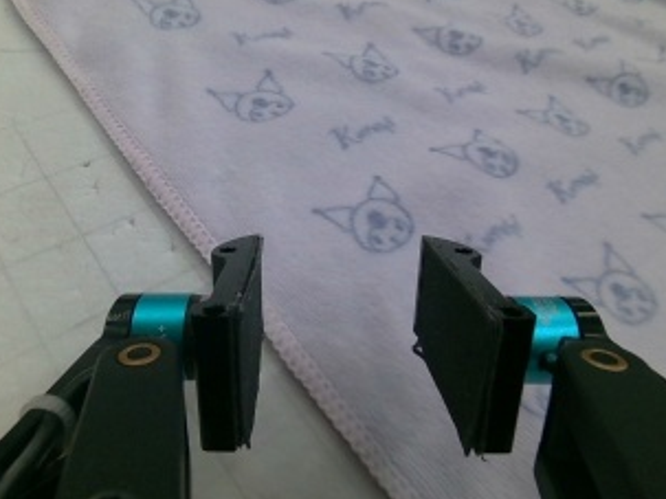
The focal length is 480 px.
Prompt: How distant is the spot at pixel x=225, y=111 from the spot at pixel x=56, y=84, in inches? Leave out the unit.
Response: 2.2

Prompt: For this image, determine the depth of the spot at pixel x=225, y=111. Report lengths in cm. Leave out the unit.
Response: 16.5

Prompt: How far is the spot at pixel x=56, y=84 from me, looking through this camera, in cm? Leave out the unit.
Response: 15.3

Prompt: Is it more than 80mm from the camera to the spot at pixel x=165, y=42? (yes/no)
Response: Yes

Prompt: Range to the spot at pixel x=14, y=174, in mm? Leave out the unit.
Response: 129

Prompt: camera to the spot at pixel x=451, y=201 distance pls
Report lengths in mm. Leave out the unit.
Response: 167

